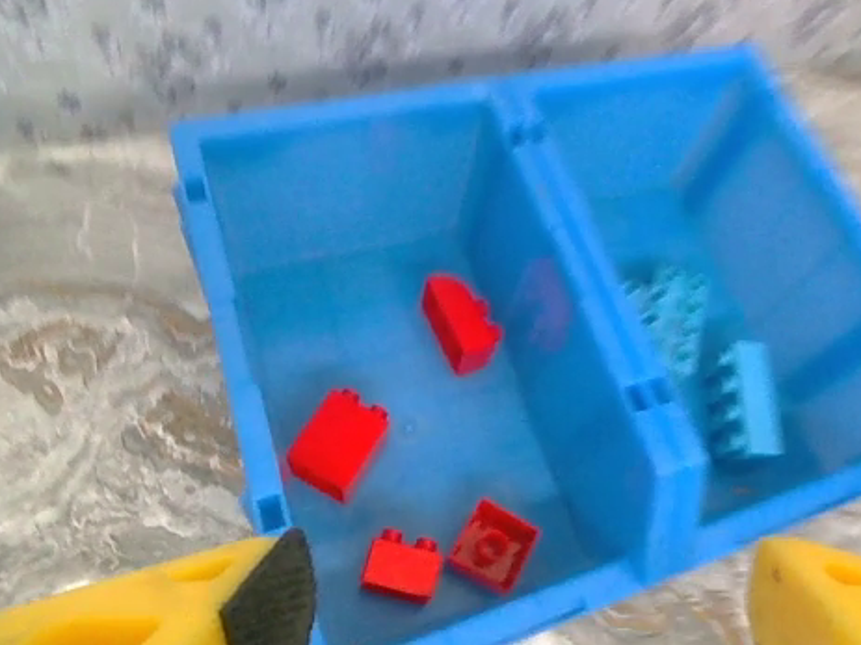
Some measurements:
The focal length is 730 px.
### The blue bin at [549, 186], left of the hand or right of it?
Hmm, right.

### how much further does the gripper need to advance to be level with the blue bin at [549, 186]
Around 251 millimeters forward.

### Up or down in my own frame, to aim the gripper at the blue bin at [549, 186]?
Go down.

